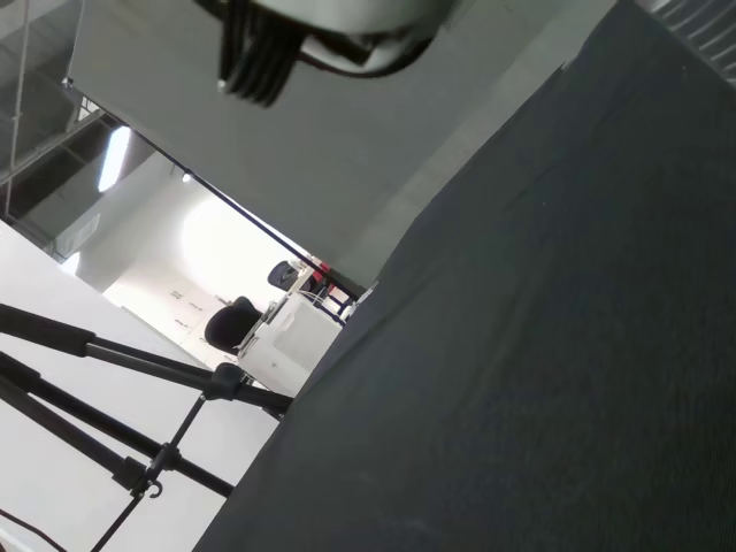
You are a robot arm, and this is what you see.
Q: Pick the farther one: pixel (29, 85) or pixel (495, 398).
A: pixel (29, 85)
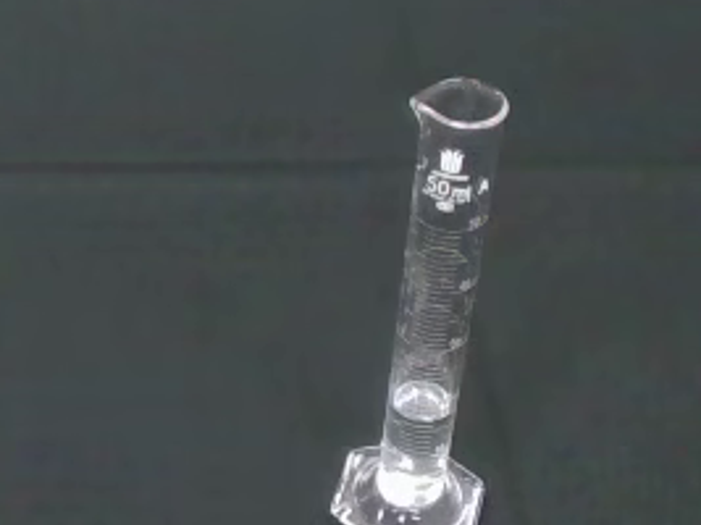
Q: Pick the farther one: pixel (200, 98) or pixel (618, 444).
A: pixel (200, 98)
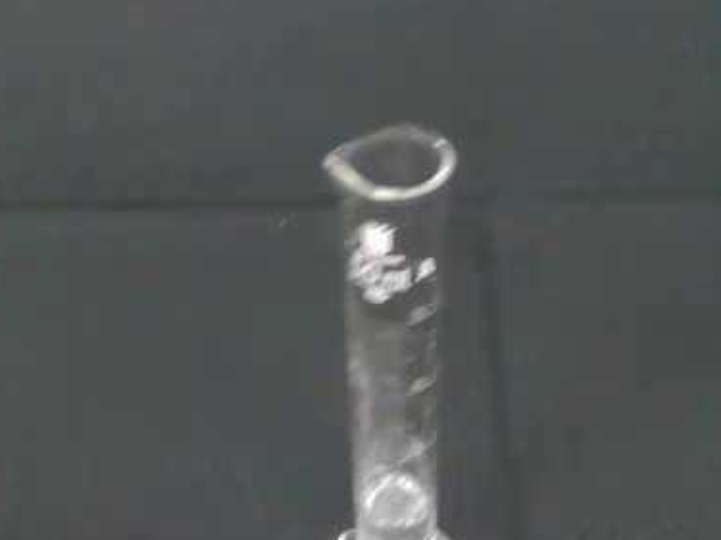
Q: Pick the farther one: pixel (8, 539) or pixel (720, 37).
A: pixel (720, 37)
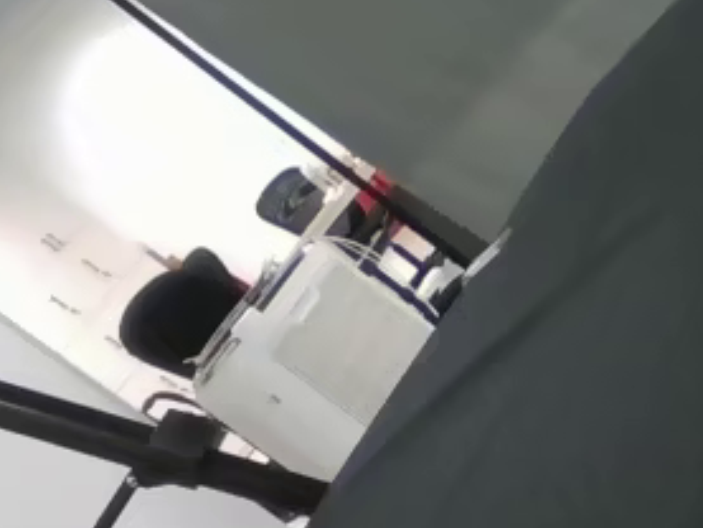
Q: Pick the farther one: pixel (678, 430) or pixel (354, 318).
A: pixel (354, 318)
